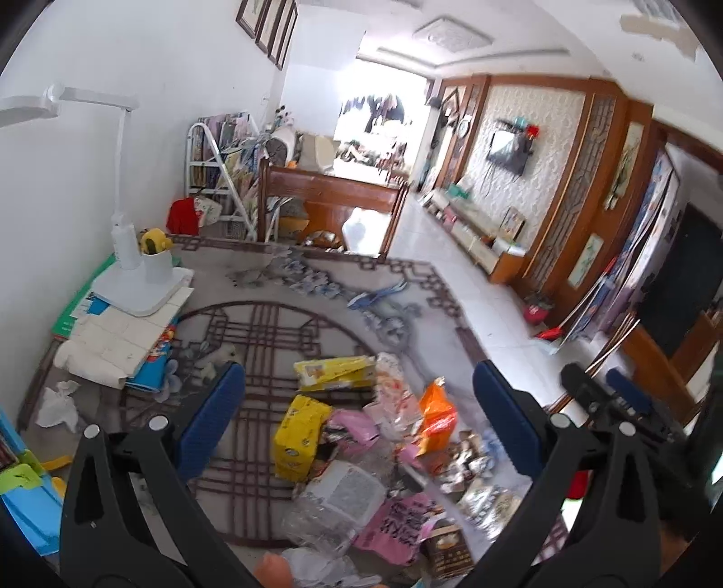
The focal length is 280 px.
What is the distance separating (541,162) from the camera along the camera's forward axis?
7.461 ft

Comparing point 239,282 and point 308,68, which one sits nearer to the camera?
point 239,282

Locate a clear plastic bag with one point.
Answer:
[333,502]

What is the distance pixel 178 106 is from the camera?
649mm

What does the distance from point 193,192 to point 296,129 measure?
280.9 centimetres

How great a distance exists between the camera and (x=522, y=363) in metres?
1.676

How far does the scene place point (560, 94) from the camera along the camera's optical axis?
1.825 metres

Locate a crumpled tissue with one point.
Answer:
(58, 403)

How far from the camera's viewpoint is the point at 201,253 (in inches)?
23.92

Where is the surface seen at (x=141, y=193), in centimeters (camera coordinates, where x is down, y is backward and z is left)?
(-26.4, -59.7, 63.9)

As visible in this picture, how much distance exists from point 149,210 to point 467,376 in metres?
0.975

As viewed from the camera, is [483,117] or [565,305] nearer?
[565,305]

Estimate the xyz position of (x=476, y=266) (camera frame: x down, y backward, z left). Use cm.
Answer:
(-19.2, -281.8, -125.8)

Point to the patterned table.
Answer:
(270,281)

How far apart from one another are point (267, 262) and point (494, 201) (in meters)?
3.233

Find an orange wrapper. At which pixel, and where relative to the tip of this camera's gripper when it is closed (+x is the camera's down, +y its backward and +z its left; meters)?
[436, 419], offset (0.140, -0.191, -0.099)

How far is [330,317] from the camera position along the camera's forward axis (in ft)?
1.763

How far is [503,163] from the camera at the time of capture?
282.3cm

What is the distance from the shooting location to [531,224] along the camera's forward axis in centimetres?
245.7

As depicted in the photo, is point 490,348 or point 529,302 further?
point 529,302

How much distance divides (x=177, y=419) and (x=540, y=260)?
2864 mm

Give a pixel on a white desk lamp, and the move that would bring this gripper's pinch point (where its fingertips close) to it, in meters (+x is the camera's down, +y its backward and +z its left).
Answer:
(134, 267), offset (-0.069, -0.295, 0.453)
